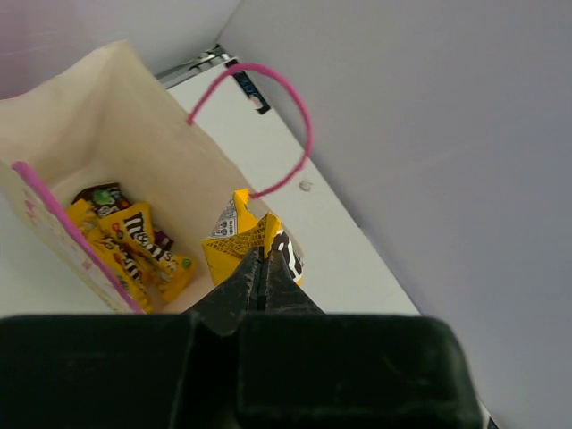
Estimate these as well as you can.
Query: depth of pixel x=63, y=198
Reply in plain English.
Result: Maybe 43.4cm.
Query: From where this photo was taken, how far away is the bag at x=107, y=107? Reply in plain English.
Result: Maybe 30.3cm.
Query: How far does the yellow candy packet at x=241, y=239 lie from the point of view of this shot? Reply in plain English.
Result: Approximately 15.8cm.
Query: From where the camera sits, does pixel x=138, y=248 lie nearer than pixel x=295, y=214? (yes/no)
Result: yes
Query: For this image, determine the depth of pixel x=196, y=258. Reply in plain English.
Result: Pixel x=196, y=258 sits about 46.1cm away.
